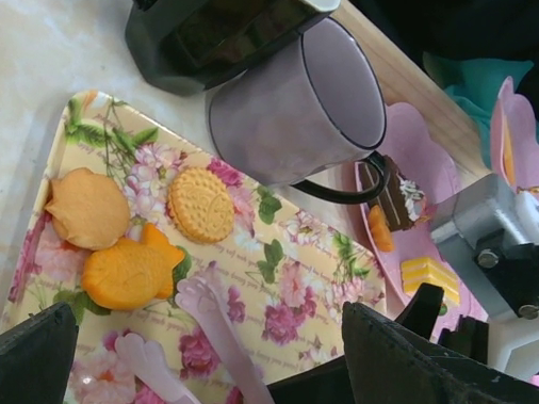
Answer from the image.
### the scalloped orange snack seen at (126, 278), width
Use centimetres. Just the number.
3

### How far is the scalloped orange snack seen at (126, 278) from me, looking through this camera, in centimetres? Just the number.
22

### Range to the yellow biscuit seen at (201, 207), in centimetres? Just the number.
28

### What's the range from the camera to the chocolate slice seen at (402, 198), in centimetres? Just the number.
41

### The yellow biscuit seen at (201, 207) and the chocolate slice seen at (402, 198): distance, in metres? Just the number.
0.22

